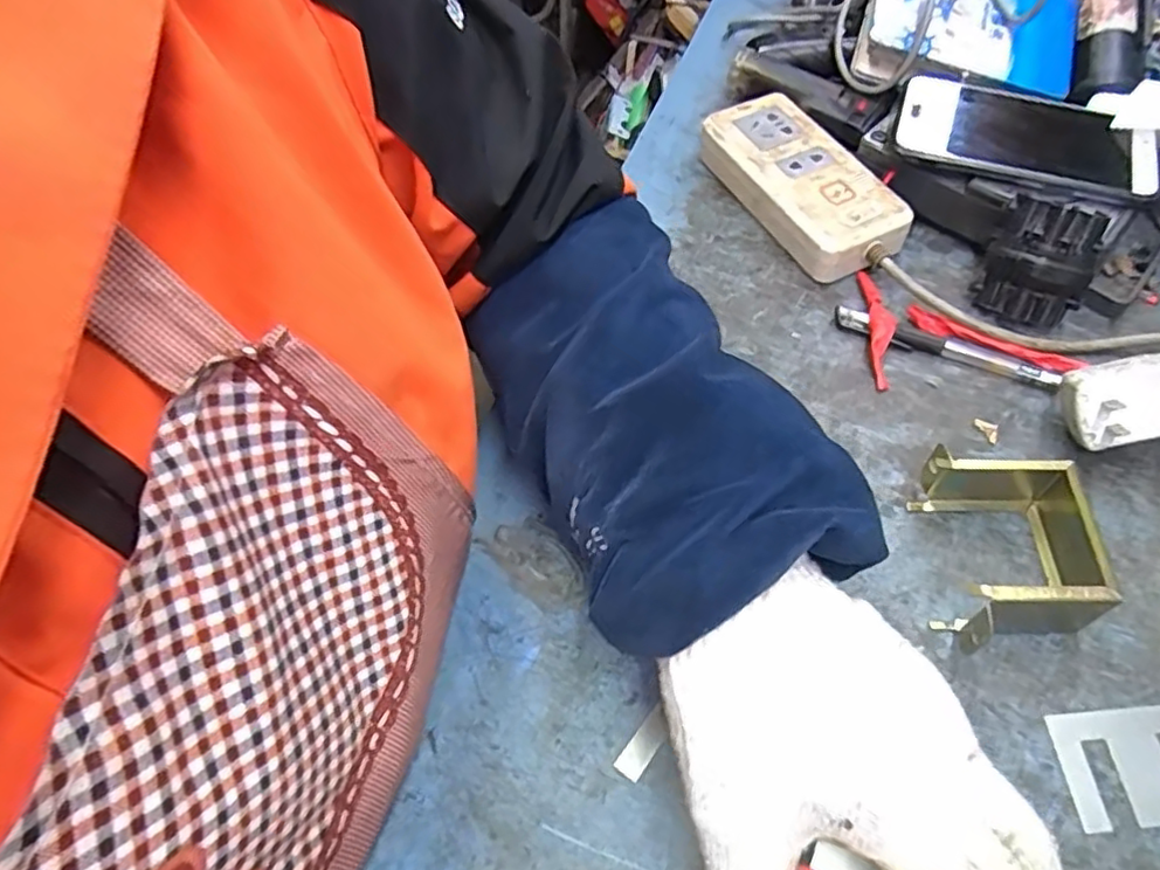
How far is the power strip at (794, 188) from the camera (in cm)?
46.8
